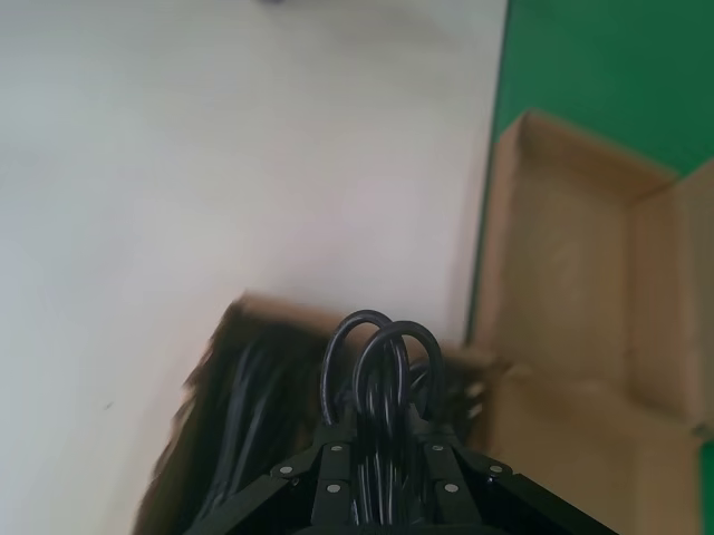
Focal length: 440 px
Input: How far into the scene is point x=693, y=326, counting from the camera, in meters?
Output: about 0.371 m
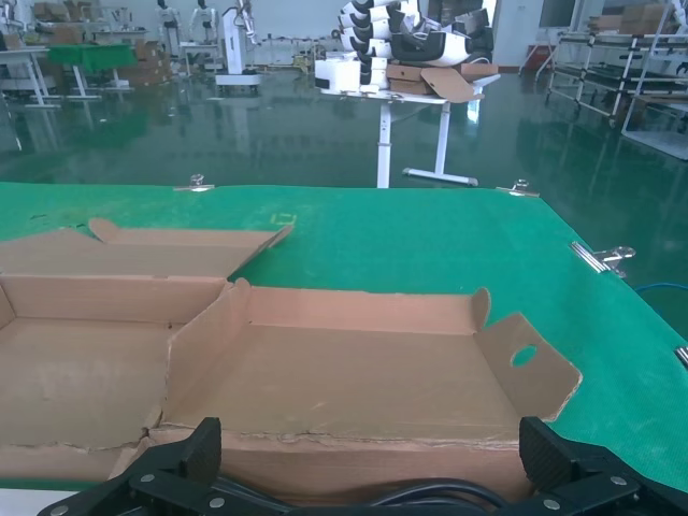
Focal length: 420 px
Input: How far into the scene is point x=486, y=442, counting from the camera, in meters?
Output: about 0.246 m
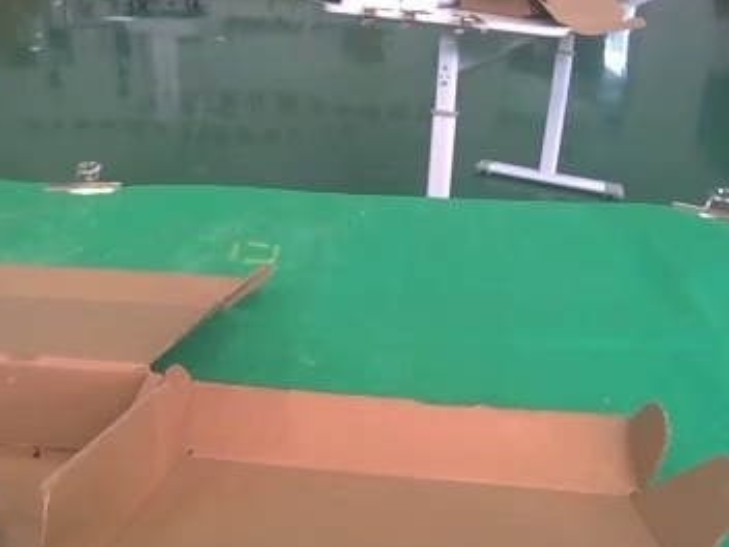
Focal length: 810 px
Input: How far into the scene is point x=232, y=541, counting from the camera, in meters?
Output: about 0.328 m
